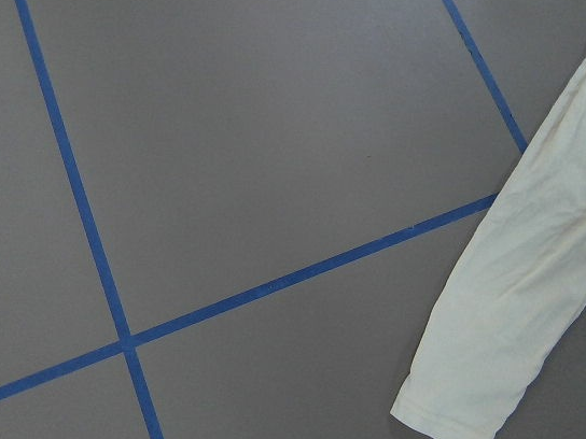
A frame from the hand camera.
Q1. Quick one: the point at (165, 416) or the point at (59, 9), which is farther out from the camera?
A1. the point at (59, 9)

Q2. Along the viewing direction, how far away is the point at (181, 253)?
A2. about 436mm

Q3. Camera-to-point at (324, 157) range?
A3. about 463mm

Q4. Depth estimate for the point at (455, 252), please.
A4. about 452mm

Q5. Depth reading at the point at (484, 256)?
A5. about 449mm

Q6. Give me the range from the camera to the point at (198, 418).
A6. about 408mm

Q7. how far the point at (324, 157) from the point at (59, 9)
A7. about 295mm

